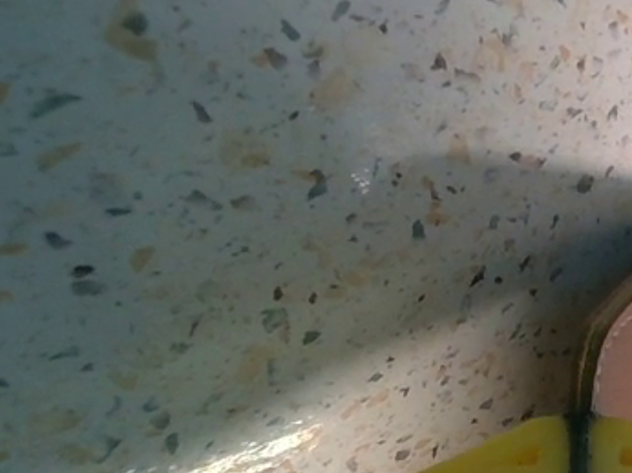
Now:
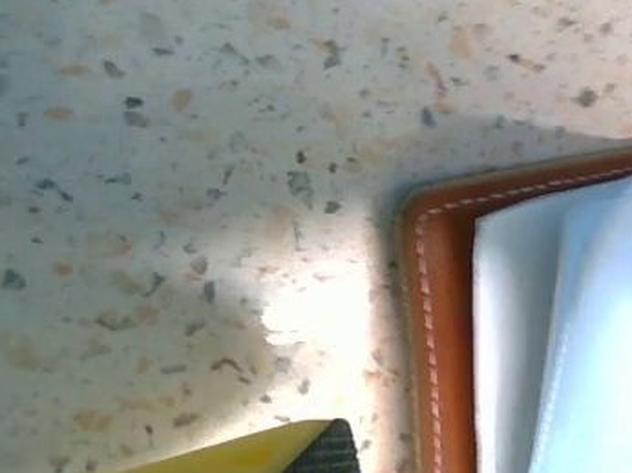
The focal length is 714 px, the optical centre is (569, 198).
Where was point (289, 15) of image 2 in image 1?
[271, 150]
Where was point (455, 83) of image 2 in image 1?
[452, 191]
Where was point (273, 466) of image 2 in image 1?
on the gripper
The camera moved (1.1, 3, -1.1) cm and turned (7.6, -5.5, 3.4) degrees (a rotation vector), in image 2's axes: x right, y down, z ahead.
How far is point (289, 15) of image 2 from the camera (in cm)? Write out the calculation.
Match in image 1: (271, 150)
Lens distortion: small
With the camera's turn undone = (271, 150) rotated by (-7.6, 5.5, -3.4) degrees = (349, 260)
Disparity in y = 260 − 15 = 245 px
Pixels from centre = 260 − 198 = 62 px
Depth = (focal length × move down − pixels from centre × move ahead) / disparity = (714 × 3 − 62 × (-1.1)) / 245 = (2142 − (-68.2)) / 245 = 2210.2 / 245 = 9.0 cm
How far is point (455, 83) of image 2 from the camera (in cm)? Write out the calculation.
Match in image 1: (452, 191)
Lens distortion: small
With the camera's turn undone = (452, 191) rotated by (-7.6, 5.5, -3.4) degrees = (524, 291)
Disparity in y = 291 − 83 = 208 px
Pixels from centre = 291 − 198 = 93 px
Depth = (focal length × move down − pixels from centre × move ahead) / disparity = (714 × 3 − 93 × (-1.1)) / 208 = (2142 − (-102.3)) / 208 = 2244.3 / 208 = 10.8 cm
